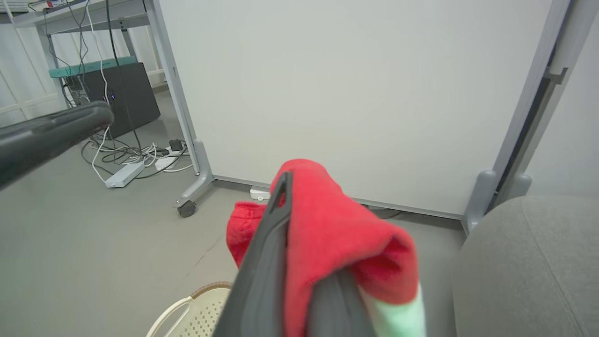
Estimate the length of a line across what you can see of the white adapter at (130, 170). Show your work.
Actual size ≈ 20.9 cm
Edge pixels: (110, 187), (142, 162)
Size in the image = √((142 - 110)² + (187 - 162)²) = 41 px
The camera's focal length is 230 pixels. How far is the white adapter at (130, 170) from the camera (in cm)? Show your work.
Depth = focal length × actual size / size in the image = 230 × 20.9 / 41 = 117.2 cm
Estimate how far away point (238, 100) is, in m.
0.733
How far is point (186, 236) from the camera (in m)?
0.772
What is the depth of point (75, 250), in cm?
74.4
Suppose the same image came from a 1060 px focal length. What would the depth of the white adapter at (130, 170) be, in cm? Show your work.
Depth = focal length × actual size / size in the image = 1060 × 20.9 / 41 = 540.3 cm
